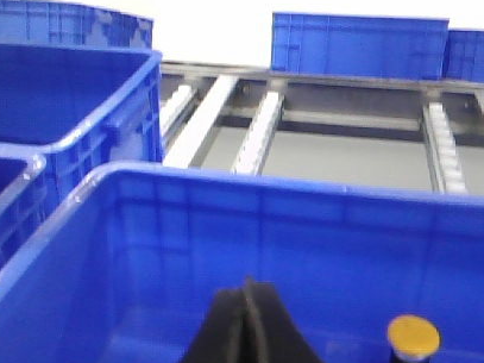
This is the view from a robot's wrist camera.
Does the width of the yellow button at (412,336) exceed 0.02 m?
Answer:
Yes.
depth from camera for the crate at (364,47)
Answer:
1.443 m.
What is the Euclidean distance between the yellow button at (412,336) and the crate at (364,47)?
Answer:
1.103 m.
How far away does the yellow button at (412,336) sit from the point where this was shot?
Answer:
0.444 m.
